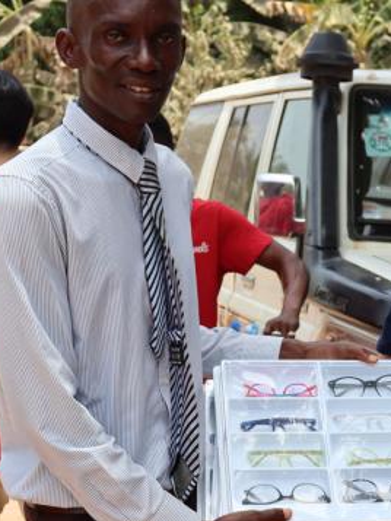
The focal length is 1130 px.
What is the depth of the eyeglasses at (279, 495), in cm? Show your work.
Endpoints: (243, 494), (328, 493)
True span ≈ 14.4 cm
Apparent span = √((328 − 243)² + (494 − 493)²) = 85 px
Depth = focal length × true span / apparent span = 1130 × 14.4 / 85 = 191.4 cm
